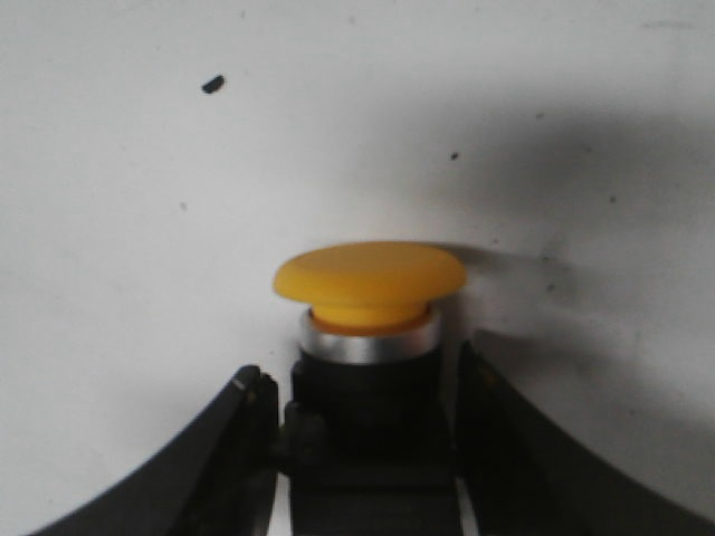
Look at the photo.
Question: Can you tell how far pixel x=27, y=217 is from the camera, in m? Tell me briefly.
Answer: From where the picture was taken, pixel x=27, y=217 is about 0.147 meters away.

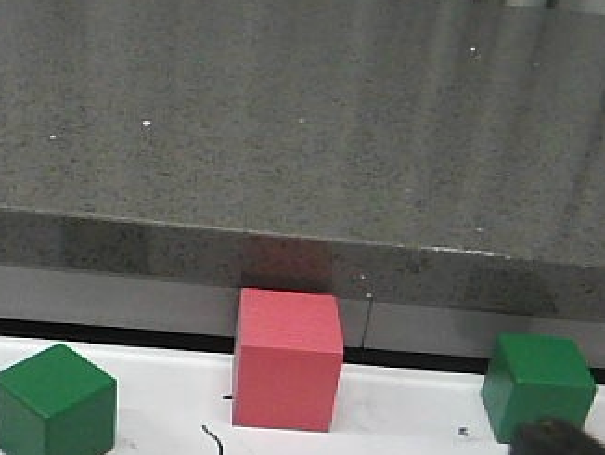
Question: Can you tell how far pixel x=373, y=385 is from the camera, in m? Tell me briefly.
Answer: From where the picture was taken, pixel x=373, y=385 is about 0.590 meters away.

